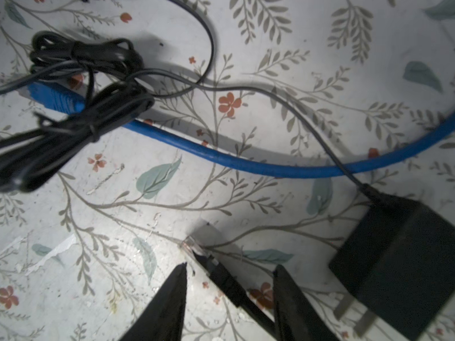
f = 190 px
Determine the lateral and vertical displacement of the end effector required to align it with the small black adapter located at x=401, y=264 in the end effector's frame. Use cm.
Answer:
Right: 7.6 cm, up: 1.4 cm
